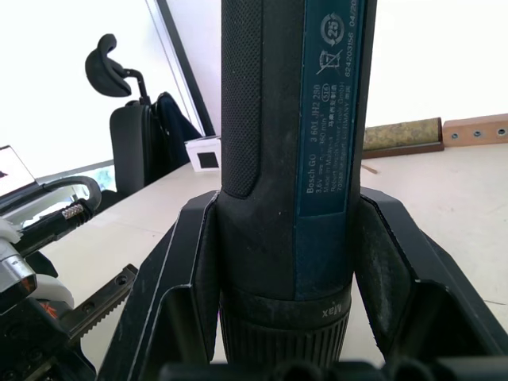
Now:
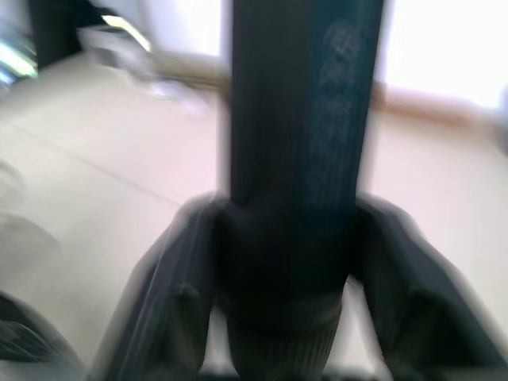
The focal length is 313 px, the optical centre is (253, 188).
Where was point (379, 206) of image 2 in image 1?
on the gripper
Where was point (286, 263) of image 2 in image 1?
moved
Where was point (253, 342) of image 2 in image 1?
on the gripper
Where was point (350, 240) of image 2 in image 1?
on the gripper
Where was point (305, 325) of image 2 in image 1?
on the gripper
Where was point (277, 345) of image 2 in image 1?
on the gripper
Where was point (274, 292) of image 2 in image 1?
moved
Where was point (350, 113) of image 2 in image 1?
on the gripper
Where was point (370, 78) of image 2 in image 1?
on the gripper
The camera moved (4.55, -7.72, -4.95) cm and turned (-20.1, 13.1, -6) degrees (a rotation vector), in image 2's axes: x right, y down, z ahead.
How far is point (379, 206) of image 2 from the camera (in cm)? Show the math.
In image 1: it moves with the camera, so can't triangulate
Depth by eye ≈ 7.7 cm
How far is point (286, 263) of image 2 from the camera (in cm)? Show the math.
In image 1: it moved, so can't triangulate
Depth by eye ≈ 7.3 cm
